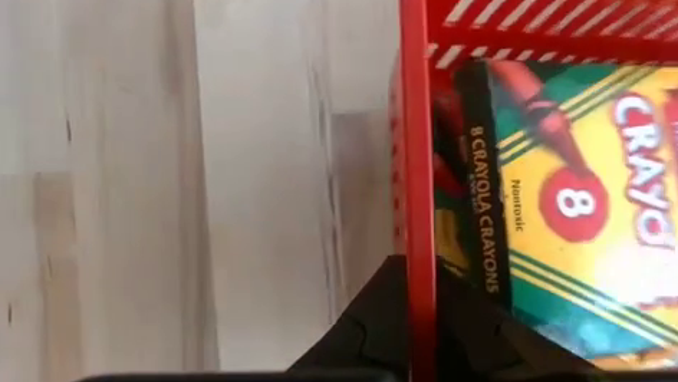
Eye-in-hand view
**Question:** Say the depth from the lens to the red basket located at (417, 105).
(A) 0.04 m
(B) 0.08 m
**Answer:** (B)

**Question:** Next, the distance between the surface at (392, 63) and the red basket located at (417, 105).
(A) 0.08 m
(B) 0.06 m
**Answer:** (A)

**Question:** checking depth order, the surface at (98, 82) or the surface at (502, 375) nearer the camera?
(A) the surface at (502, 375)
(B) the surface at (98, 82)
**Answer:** (A)

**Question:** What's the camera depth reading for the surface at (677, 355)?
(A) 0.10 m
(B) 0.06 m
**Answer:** (A)

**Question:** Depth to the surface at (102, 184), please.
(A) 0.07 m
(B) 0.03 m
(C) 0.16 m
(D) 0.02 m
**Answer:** (C)

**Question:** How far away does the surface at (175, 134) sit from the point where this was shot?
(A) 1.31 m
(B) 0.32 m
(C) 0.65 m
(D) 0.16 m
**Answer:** (D)

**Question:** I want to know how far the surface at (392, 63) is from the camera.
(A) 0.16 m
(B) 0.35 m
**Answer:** (A)

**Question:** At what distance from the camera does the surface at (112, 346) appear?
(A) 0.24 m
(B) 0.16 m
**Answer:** (B)

